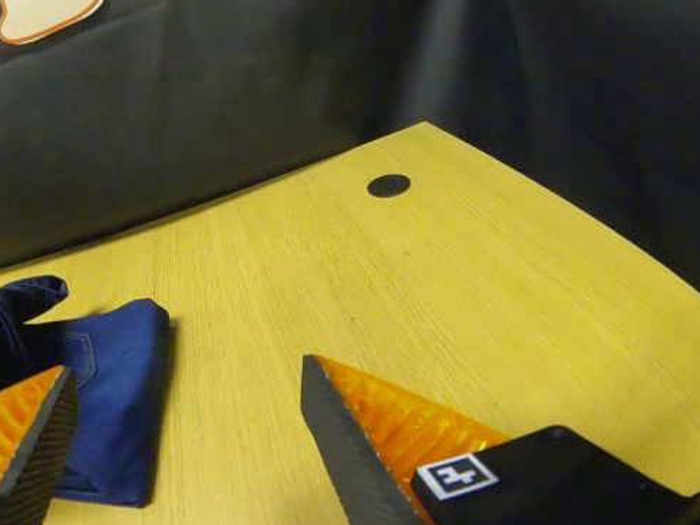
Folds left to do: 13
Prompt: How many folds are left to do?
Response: 13 folds

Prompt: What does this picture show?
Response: A robot gripper with orange and black fingers is over a yellowish wooden table with folded dark blue jeans on the left and dark sheeting behind it.

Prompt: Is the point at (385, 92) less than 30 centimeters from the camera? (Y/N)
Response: N

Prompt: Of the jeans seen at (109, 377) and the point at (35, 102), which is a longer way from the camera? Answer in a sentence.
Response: Depth comparison of the jeans seen at (109, 377) and the point at (35, 102): the farther is the point at (35, 102).

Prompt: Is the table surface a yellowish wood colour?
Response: Yes, the table has a yellowish wood-grain surface.

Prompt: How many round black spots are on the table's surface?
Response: One

